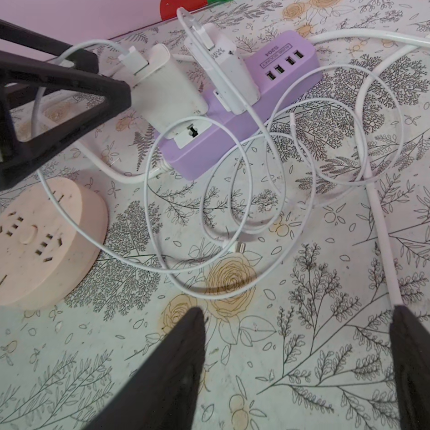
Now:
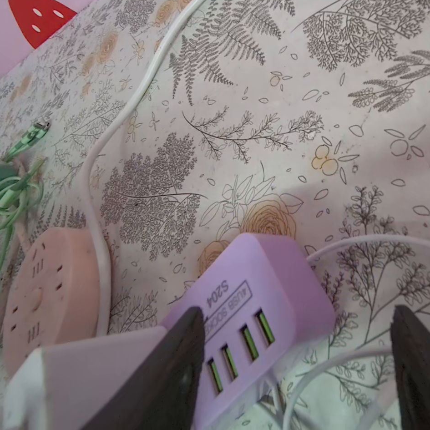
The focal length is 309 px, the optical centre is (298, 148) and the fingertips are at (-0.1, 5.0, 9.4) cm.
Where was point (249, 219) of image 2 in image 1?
[215, 273]
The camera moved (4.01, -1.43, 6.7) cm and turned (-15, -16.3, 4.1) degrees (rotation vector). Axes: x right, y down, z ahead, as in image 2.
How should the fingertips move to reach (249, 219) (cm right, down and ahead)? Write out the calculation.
Match in image 1: (215, 273)
Lens distortion: small
With the camera's turn undone = (215, 273) rotated by (15, 16.3, -4.1) degrees = (313, 185)
Parallax in x = 313 - 249 = 64 px
Pixels from centre = 313 - 298 = 15 px
Depth = (focal length · move right - pixels from centre · move ahead) / parallax = (309 · 4.01 - 15 · 6.7) / 64 = (1239.09 - 100.5) / 64 = 1138.59 / 64 = 17.8 cm
Right of the camera ≈ -2.8 cm
Down from the camera ≈ 3.8 cm
From the fingertips = (right, down, depth) - fingertips = (-2.8, 3.8, 17.8) - (-0.1, 5.0, 9.4) = (-2.7, -1.2, 8.4) cm
If I closed now, would that point be between the fingertips? no
